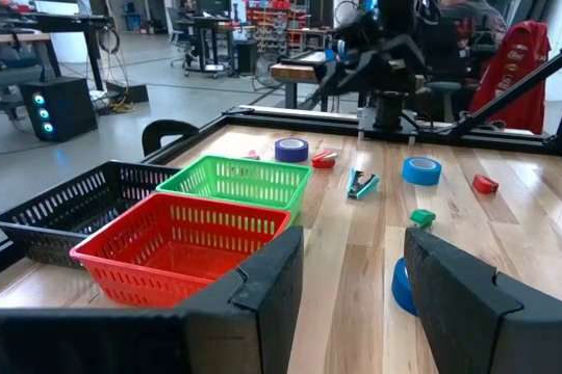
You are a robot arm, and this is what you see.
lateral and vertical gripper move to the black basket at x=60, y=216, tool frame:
31 cm left; 10 cm down
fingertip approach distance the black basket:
24 cm
